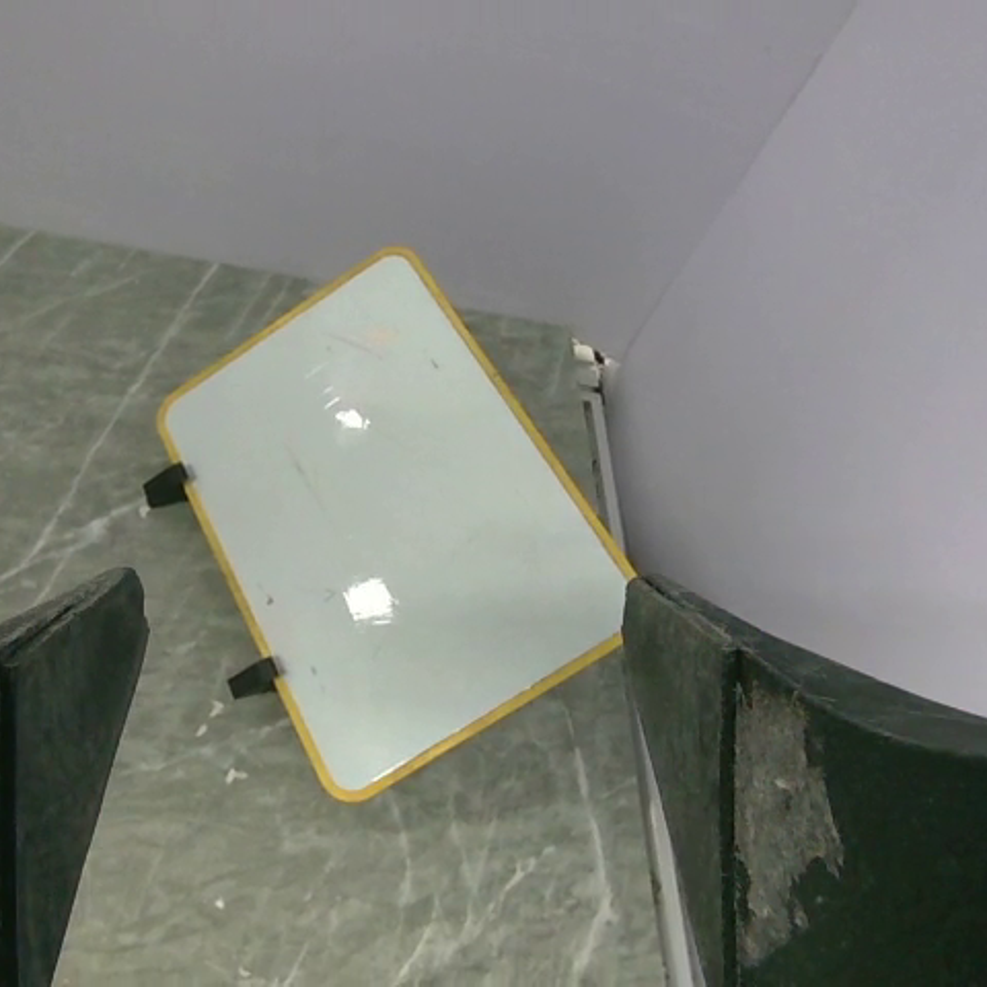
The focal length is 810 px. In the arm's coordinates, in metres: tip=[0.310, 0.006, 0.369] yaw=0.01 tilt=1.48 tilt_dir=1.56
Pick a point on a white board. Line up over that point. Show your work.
White board: at (424, 570)
Going straight down, the gripper lands at: (262, 879)
Gap right in the image ≈ 0.072 m
Gap up in the image ≈ 0.156 m
Image right, in the arm's axes = (cos(yaw), sin(yaw)) = (cos(0.01), sin(0.01)) = (1.000, 0.010)
Image up, in the arm's axes = (-sin(yaw), cos(yaw)) = (-0.010, 1.000)
Move = gap right · image right + gap up · image up = 0.072 · (1.000, 0.010) + 0.156 · (-0.010, 1.000) = (0.070, 0.157) m
Target = tip + move = (0.310, 0.006) + (0.070, 0.157) = (0.380, 0.163) m
Length of the move = √(0.070² + 0.157²) = 0.172 m
Lined up already (within 0.02 m)? 0.172 ≥ 0.02, so no
